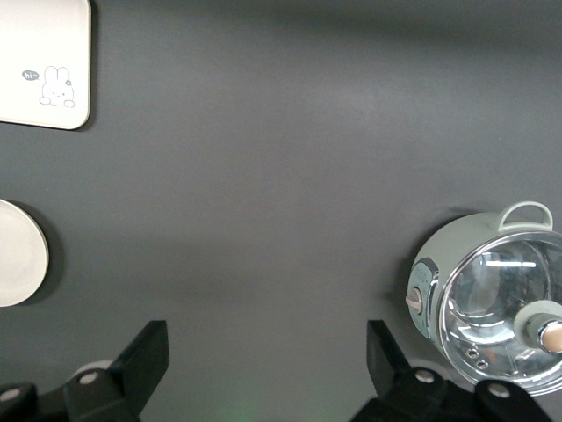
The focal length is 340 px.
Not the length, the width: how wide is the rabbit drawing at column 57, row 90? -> 0.05 m
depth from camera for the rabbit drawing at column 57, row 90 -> 0.56 m
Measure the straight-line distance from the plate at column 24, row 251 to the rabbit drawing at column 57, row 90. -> 0.29 m
